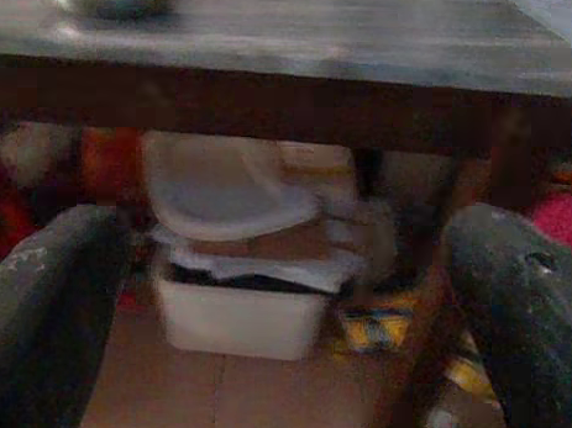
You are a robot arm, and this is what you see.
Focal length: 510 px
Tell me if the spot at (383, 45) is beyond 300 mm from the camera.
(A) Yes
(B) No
(A)
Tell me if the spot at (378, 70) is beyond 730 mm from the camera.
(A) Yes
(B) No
(B)
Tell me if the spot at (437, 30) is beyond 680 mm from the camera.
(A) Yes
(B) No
(B)
